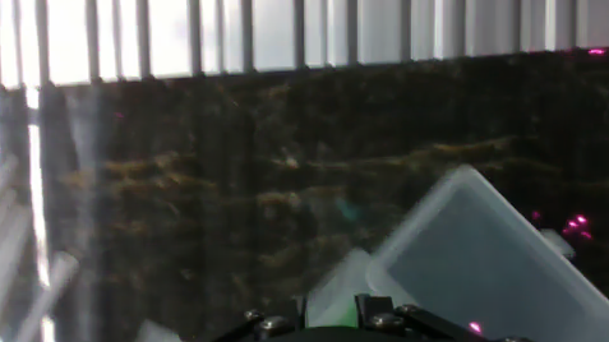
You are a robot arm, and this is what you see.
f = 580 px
| camera-to-surface at <270, 47> distance | 0.43 meters |
| camera-to-surface at <55, 114> distance | 0.46 meters |
| camera-to-surface at <79, 276> distance | 0.47 meters |
| camera-to-surface at <529, 17> distance | 0.40 meters |
| camera-to-surface at <55, 309> distance | 0.48 meters |
| camera-to-surface at <563, 18> distance | 0.39 meters |
